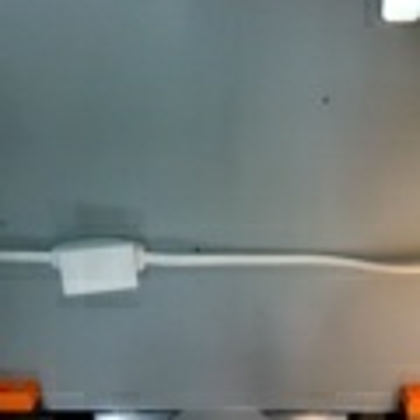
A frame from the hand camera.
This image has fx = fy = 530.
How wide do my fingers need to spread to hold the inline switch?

0.033 meters

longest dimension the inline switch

0.050 meters

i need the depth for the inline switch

0.323 meters

